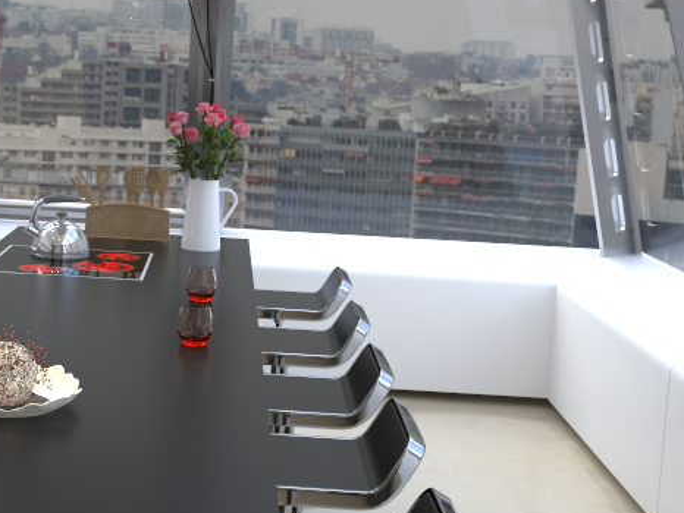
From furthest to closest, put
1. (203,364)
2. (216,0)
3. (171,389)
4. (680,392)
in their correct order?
(216,0)
(680,392)
(203,364)
(171,389)

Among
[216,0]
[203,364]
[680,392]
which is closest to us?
[203,364]

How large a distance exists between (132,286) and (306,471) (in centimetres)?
160

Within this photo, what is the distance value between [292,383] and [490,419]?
286 centimetres

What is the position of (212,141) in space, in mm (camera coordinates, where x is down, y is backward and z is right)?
(-459, -5157, -517)

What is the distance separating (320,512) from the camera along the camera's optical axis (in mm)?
4820

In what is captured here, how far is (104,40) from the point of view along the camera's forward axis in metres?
6.41

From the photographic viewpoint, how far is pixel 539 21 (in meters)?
6.52

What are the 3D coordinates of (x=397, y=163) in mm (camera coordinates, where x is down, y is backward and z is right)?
(-483, -6786, 279)

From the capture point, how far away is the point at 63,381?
286 cm

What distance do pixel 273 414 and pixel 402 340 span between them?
10.6 ft

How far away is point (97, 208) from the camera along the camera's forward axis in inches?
212

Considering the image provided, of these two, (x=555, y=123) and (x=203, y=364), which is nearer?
(x=203, y=364)

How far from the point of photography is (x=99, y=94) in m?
6.53

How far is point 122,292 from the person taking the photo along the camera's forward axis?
417 centimetres

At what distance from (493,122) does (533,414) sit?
4.82ft

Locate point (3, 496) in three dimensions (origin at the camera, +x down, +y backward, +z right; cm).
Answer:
(41, -218, -57)

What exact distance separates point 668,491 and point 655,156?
6.68ft

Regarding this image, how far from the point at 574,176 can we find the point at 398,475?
4364 mm

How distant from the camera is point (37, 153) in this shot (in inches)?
261

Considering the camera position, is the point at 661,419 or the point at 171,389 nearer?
the point at 171,389

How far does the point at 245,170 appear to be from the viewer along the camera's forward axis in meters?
6.75
